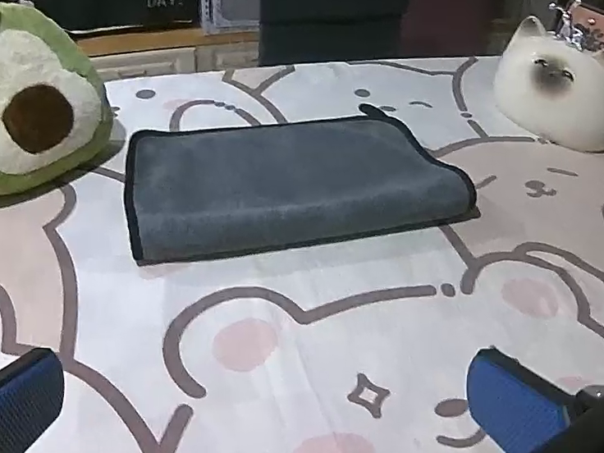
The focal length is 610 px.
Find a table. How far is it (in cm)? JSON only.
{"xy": [267, 319], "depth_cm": 43.8}
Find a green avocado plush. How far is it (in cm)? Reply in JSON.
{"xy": [13, 106], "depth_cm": 51.7}
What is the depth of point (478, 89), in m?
0.76
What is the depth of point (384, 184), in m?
0.55
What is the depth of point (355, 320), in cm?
43.7
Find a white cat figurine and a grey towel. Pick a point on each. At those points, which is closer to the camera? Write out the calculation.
White cat figurine: pixel (563, 98), depth ~ 62.1 cm
Grey towel: pixel (292, 184), depth ~ 55.4 cm
Comparison: 55.4 < 62.1
Closer: grey towel
